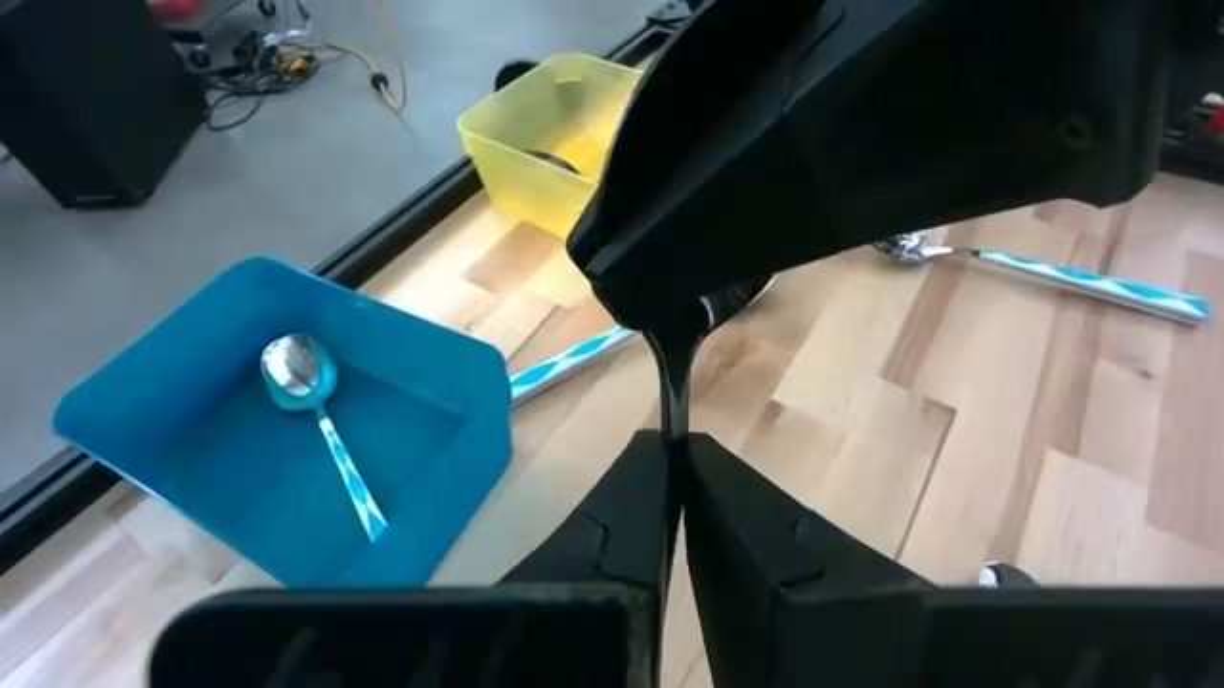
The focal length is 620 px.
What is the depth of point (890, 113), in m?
0.083
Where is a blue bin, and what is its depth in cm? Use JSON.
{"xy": [173, 413], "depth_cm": 33.0}
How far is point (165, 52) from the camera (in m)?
2.132
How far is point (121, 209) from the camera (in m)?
1.963
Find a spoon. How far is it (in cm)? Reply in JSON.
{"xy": [295, 362], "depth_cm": 34.9}
